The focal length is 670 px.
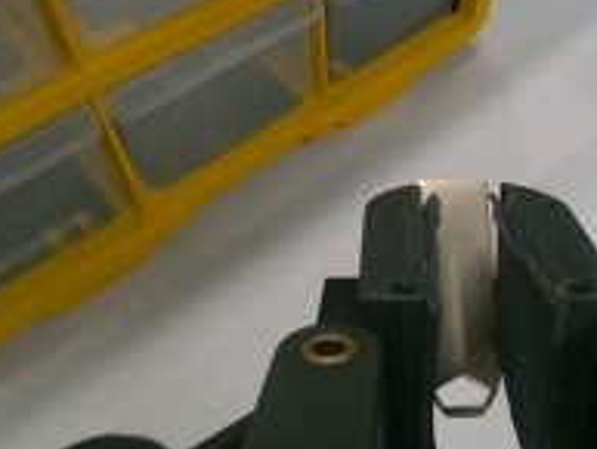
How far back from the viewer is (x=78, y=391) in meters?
0.329

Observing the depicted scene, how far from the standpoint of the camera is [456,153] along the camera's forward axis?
39.6 centimetres

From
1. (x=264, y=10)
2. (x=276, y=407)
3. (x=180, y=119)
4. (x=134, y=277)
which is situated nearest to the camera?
(x=276, y=407)

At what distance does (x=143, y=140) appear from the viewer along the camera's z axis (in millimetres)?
330

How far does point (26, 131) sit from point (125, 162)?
0.057m

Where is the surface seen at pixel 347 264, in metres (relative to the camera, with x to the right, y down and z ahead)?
(0.027, 0.021, 0.356)

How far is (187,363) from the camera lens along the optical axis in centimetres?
33.2

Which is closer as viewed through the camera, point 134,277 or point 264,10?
point 264,10

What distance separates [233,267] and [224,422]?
0.082 m

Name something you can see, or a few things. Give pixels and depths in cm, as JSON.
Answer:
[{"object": "thin metal strip", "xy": [462, 283], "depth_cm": 9.2}]

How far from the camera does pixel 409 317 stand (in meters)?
0.075

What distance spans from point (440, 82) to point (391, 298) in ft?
1.246

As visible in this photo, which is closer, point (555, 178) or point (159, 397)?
point (159, 397)

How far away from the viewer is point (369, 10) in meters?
0.377

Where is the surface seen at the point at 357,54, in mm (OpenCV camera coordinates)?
(36, -101, 395)

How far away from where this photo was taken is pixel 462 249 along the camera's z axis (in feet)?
0.307

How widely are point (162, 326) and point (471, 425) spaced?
157mm

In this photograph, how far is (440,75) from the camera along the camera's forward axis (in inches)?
17.10
